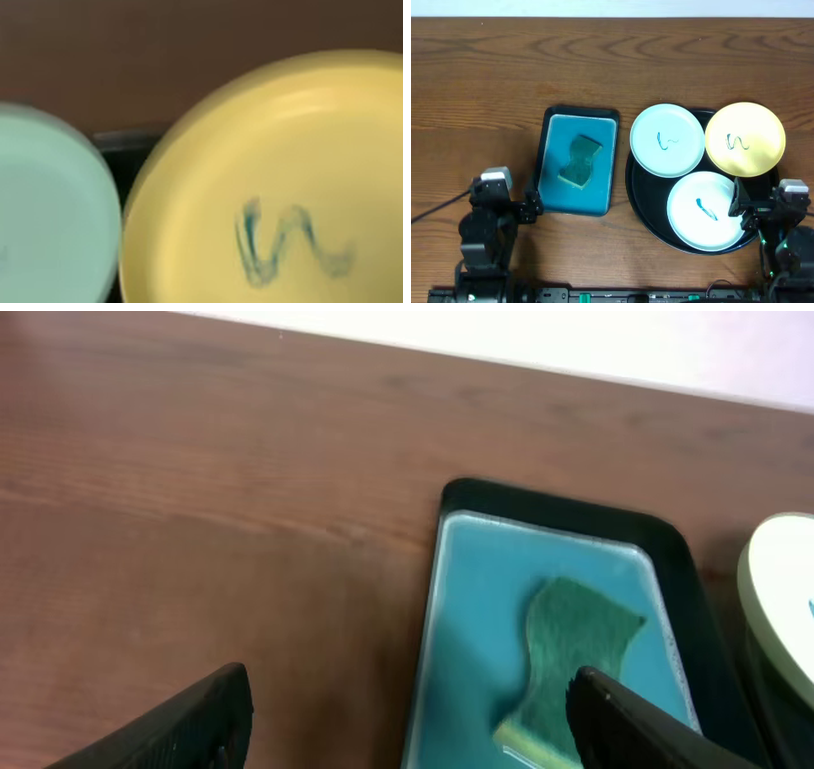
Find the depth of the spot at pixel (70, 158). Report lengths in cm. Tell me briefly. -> The camera is 31.8 centimeters from the spot at pixel (70, 158).
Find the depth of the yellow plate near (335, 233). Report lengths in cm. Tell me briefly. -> The camera is 25.8 centimeters from the yellow plate near (335, 233).
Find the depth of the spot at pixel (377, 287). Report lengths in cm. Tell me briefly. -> The camera is 23.5 centimeters from the spot at pixel (377, 287).
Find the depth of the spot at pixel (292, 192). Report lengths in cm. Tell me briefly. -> The camera is 28.0 centimeters from the spot at pixel (292, 192).
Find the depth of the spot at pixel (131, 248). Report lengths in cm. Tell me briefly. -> The camera is 26.9 centimeters from the spot at pixel (131, 248).
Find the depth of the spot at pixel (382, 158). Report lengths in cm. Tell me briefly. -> The camera is 27.4 centimeters from the spot at pixel (382, 158).
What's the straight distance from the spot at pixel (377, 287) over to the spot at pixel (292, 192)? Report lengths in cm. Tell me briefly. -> Somewhere around 6.5 centimeters.
